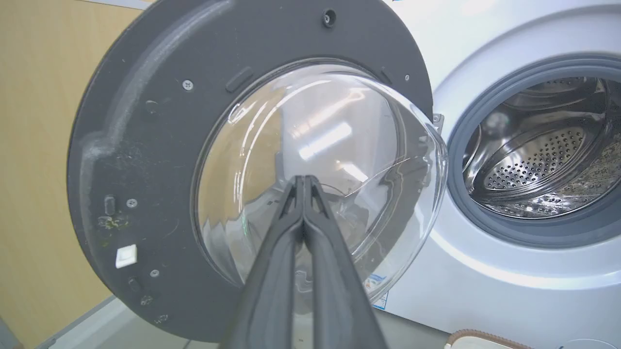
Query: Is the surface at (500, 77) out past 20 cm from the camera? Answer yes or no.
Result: yes
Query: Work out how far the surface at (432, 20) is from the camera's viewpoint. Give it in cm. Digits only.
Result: 36.9
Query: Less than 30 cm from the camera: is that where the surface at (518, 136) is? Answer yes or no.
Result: no
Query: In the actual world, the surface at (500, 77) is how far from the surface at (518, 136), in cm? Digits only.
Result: 42.5
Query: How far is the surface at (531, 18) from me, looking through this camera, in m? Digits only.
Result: 0.319
